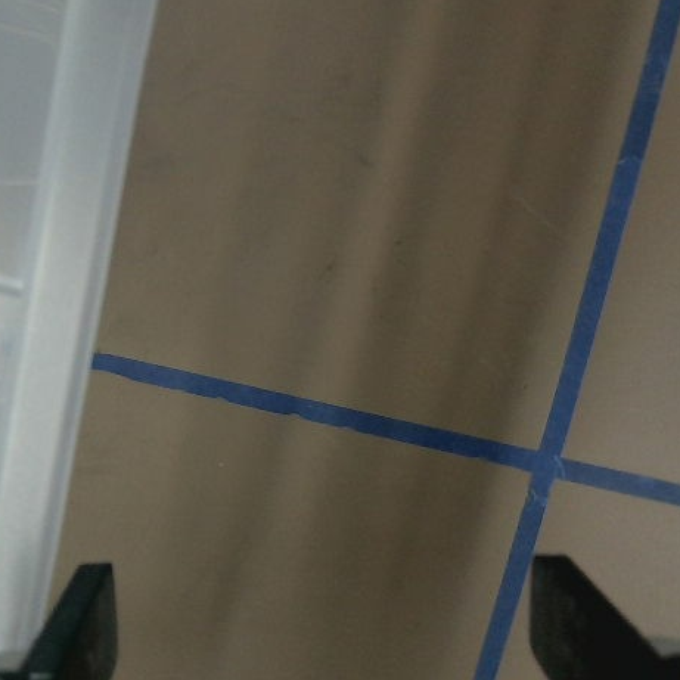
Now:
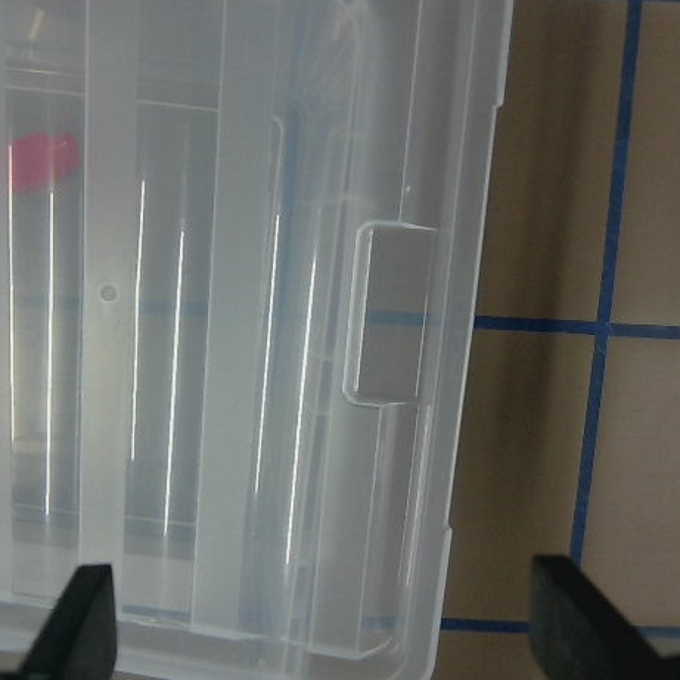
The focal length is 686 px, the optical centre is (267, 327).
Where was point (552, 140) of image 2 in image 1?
[511, 146]
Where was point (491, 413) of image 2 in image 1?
[348, 560]
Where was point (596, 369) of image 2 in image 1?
[526, 525]
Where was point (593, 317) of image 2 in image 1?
[535, 443]
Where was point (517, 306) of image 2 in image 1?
[412, 403]
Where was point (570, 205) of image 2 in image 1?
[524, 258]
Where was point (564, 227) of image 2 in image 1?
[508, 292]
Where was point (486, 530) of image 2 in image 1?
out of view
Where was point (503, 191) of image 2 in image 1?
[417, 217]
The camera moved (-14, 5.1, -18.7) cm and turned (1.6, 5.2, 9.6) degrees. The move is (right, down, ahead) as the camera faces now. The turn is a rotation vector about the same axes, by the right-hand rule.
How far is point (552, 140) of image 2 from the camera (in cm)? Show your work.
Match in image 1: (511, 146)
Lens distortion: small
With the camera's turn undone = (511, 146) rotated by (-1.6, -5.2, -9.6) degrees = (411, 139)
Parallax in x = 411 - 552 = -141 px
Pixels from centre = 411 - 267 = 144 px
Depth = (focal length * move right - pixels from centre * move ahead) / parallax = (686 * (-14) - 144 * (-18.7)) / (-141) = (-9604 - (-2692.8)) / (-141) = -6911.2 / (-141) = 49.0 cm
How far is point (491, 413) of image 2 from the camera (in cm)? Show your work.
Match in image 1: (348, 560)
Lens distortion: small
With the camera's turn undone = (348, 560) rotated by (-1.6, -5.2, -9.6) degrees = (325, 568)
Parallax in x = 325 - 491 = -166 px
Pixels from centre = 325 - 267 = 58 px
Depth = (focal length * move right - pixels from centre * move ahead) / parallax = (686 * (-14) - 58 * (-18.7)) / (-166) = (-9604 - (-1084.6)) / (-166) = -8519.4 / (-166) = 51.3 cm
